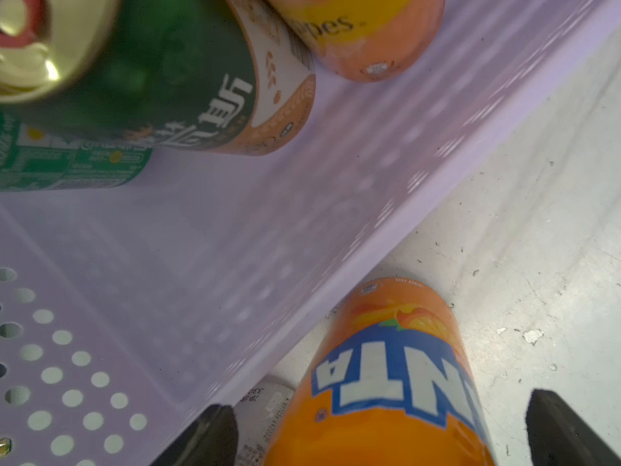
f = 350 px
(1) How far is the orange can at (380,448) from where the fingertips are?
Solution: 2.2 cm in a straight line.
